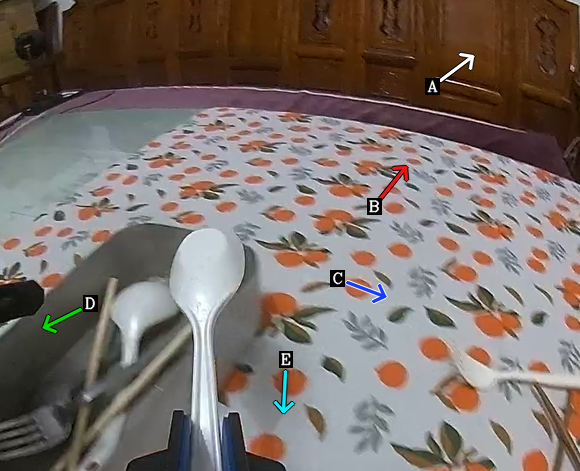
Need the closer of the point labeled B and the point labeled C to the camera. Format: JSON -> {"estimate": "point labeled C"}
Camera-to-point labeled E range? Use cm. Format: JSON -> {"estimate_cm": 22.2}
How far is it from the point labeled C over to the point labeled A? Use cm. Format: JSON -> {"estimate_cm": 106.5}
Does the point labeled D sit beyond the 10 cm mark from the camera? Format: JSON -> {"estimate": true}
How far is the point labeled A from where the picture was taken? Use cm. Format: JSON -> {"estimate_cm": 104.3}
